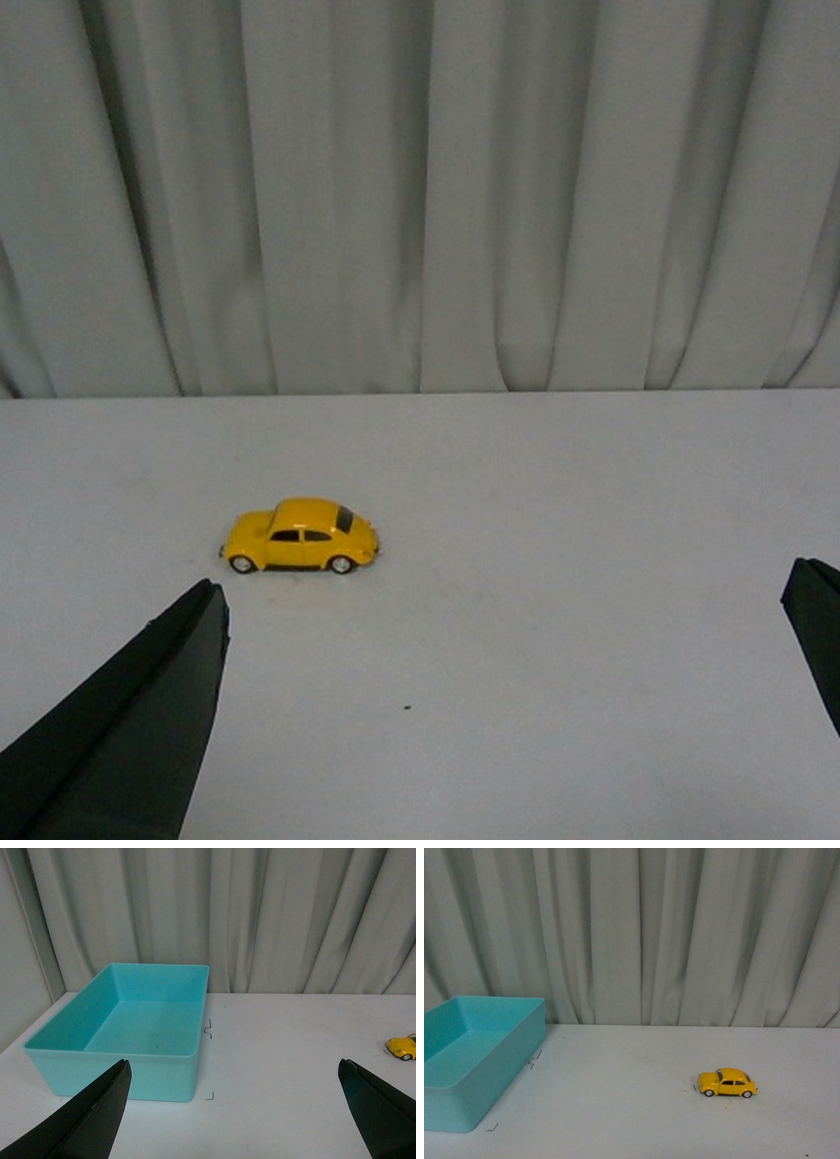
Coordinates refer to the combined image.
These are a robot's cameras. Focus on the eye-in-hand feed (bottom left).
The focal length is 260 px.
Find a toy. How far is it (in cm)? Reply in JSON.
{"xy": [403, 1047], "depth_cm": 47.1}
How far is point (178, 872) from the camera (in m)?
0.495
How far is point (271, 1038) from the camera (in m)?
0.547
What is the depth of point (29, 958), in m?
0.553
